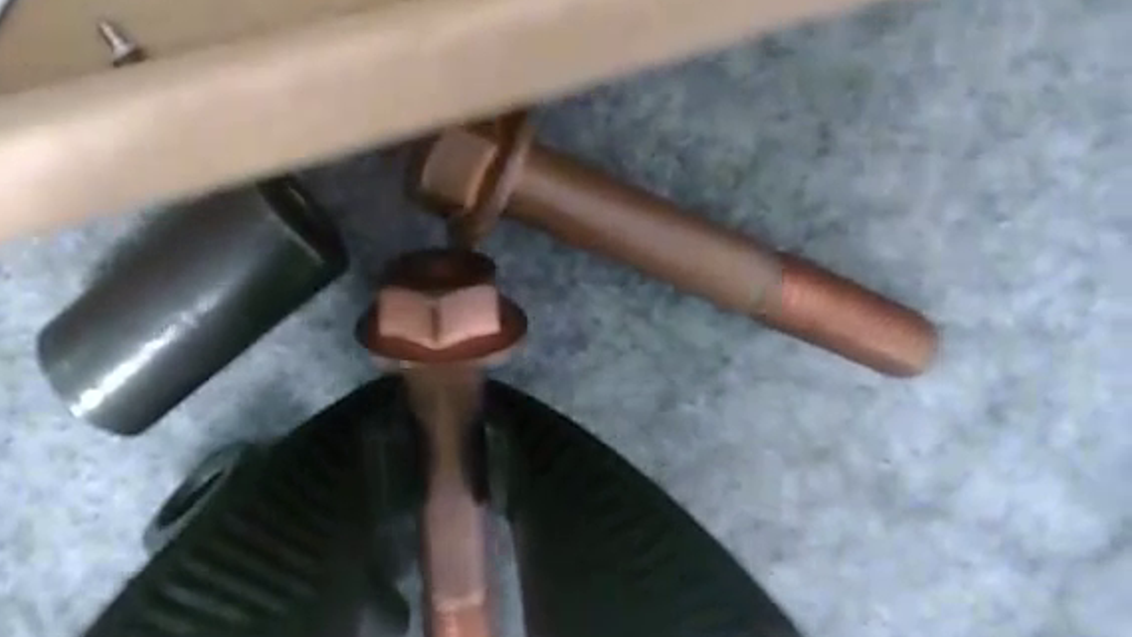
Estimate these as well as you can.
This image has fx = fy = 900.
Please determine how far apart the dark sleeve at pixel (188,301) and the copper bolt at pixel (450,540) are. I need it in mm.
About 44 mm.

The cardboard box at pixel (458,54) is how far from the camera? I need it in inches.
Close to 1.8 in.

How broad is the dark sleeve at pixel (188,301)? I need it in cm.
Around 1.8 cm across.

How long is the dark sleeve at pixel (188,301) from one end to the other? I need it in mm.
That's around 37 mm.

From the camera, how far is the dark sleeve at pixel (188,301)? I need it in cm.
Close to 10.2 cm.

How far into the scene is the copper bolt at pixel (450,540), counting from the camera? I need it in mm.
Its depth is about 115 mm.

